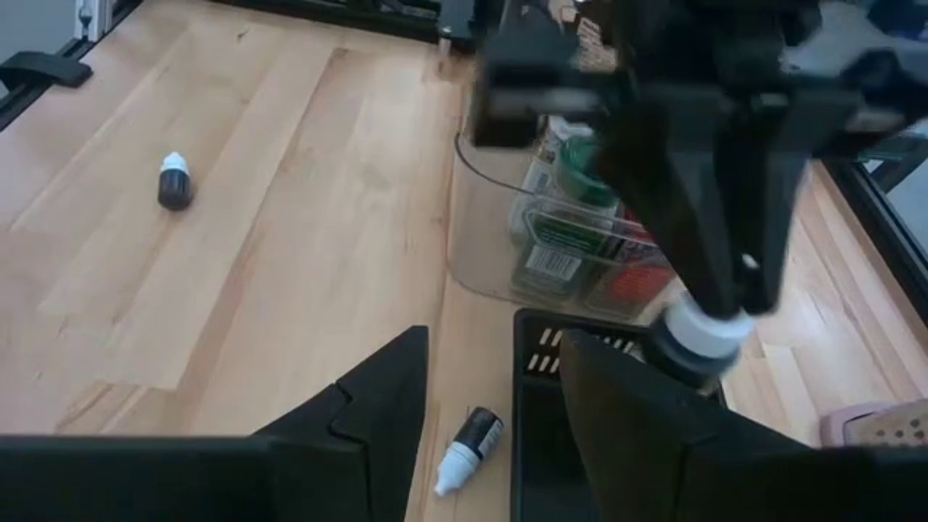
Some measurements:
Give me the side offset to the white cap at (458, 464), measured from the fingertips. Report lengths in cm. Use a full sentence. Centering the tool tip on the white cap at (458, 464) calls for a sideways translation of 1.1 centimeters to the left.
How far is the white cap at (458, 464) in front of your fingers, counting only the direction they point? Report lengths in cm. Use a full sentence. Along where the gripper points, the separation between its tips and the white cap at (458, 464) is 9.4 centimeters.
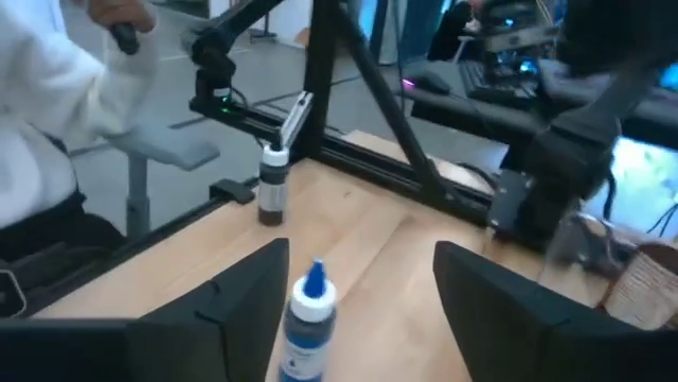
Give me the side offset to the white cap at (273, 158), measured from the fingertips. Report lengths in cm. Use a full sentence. Centering the tool tip on the white cap at (273, 158) calls for a sideways translation of 7.9 centimeters to the left.
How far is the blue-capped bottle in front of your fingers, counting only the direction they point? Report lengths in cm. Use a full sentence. Along where the gripper points, the separation between its tips and the blue-capped bottle is 7.6 centimeters.
